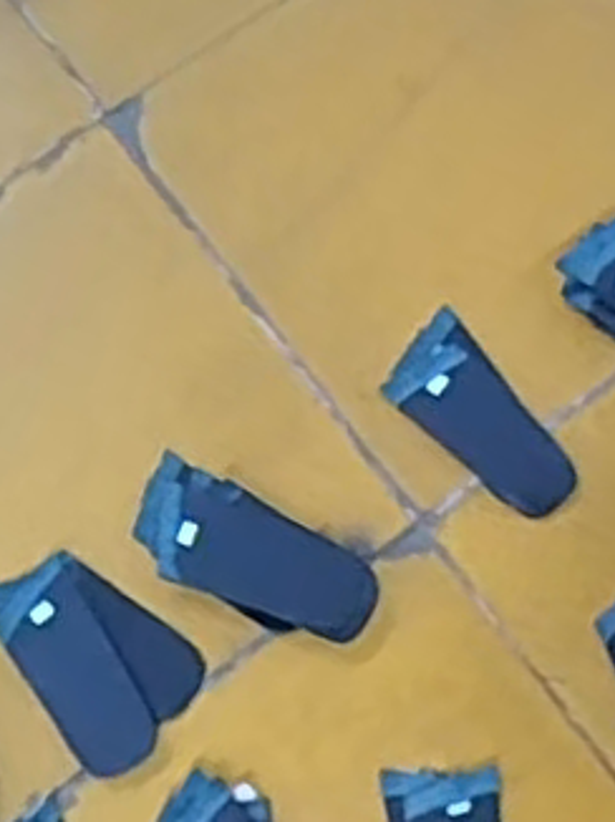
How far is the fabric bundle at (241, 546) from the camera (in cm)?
54.0
